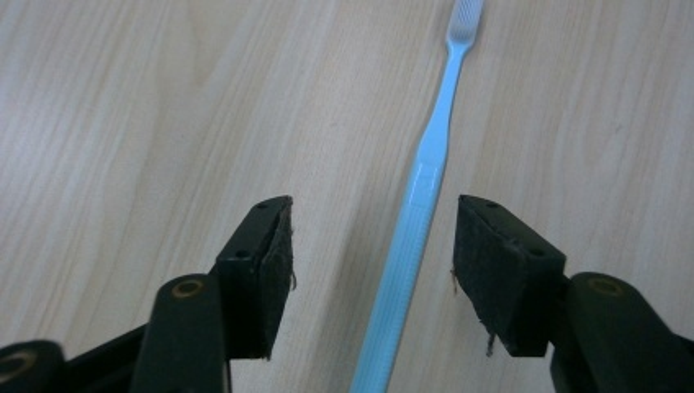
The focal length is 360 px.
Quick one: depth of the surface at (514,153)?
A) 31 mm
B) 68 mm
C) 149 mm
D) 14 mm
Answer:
C
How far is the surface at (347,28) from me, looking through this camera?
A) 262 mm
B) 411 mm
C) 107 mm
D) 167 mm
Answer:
D
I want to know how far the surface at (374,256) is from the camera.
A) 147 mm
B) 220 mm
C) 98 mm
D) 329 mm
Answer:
A
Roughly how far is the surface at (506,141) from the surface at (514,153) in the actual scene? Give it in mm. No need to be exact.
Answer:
6 mm
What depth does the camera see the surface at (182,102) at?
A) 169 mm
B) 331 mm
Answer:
A
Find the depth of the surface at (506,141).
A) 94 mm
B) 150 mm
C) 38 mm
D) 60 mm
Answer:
B
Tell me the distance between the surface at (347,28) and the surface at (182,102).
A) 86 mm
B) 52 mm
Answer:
A
